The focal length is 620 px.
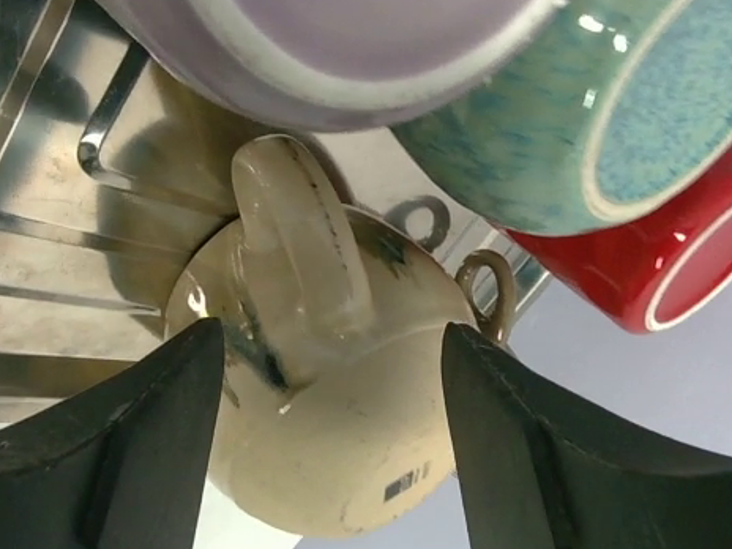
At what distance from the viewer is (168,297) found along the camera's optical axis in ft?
0.69

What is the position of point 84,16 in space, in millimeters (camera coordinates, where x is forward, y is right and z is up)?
(138, -65, 60)

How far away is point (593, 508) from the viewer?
0.06 m

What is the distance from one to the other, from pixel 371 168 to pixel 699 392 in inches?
8.81

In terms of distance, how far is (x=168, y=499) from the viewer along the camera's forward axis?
101 mm

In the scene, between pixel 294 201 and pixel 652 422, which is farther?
pixel 652 422

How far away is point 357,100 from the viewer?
0.275 feet

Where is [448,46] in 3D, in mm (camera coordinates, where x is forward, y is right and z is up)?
(87, 12, 32)

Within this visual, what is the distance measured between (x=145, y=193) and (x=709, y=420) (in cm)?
29.8

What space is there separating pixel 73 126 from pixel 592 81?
0.404 ft

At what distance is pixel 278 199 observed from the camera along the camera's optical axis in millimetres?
147

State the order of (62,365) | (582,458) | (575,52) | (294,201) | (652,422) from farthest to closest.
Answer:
(652,422) > (62,365) > (294,201) > (575,52) > (582,458)

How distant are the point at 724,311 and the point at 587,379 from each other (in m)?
0.08

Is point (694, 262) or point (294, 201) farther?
point (694, 262)

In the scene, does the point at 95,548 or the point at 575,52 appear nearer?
the point at 95,548

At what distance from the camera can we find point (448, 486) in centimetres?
41.7

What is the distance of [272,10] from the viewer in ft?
0.22

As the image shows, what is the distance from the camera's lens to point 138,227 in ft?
0.61

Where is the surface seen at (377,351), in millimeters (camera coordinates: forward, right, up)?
(164, 3, -20)

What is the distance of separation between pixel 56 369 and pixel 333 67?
0.17 meters

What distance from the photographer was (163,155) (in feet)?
0.57

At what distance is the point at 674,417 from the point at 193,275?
0.27 metres

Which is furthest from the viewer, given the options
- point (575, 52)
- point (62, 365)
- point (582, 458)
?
point (62, 365)
